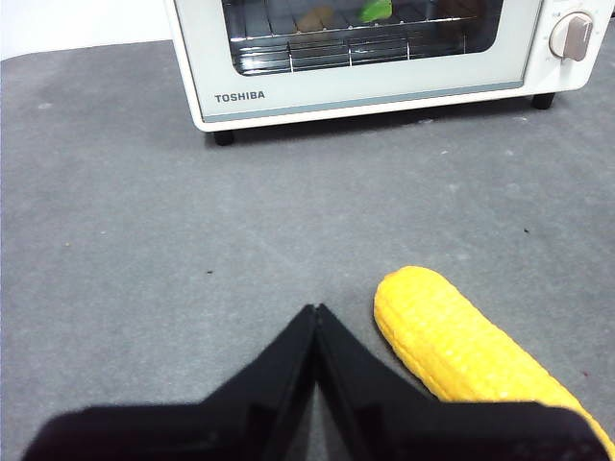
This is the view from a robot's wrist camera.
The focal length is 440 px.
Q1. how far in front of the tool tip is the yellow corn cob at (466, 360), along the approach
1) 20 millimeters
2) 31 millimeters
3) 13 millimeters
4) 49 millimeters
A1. 4

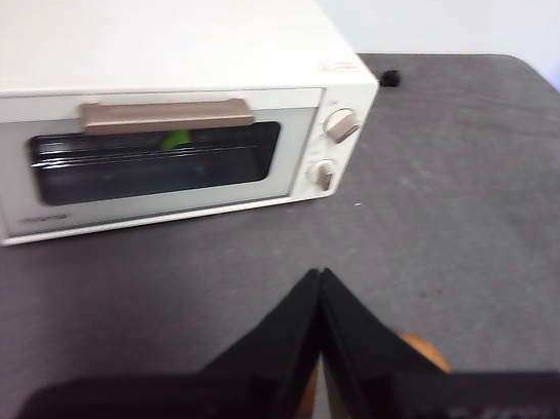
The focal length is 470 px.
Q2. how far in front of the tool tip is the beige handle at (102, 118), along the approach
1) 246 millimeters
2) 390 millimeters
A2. 1

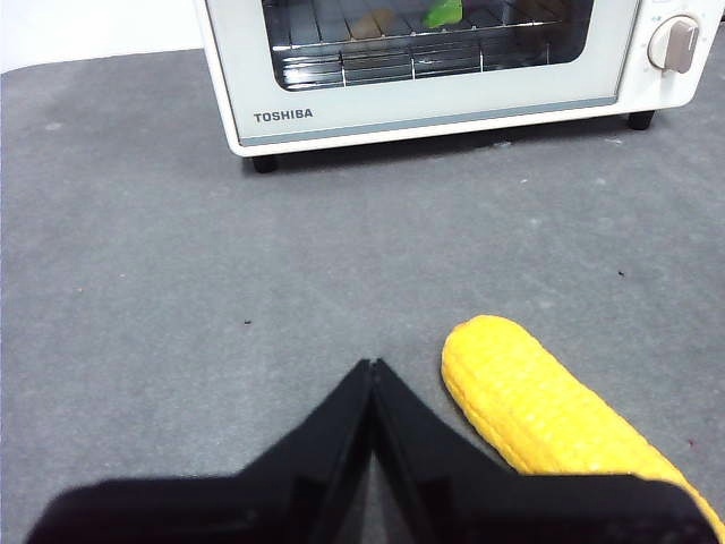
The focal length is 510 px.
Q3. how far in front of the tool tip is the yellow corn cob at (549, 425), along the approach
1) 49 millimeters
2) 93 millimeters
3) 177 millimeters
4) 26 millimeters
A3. 1

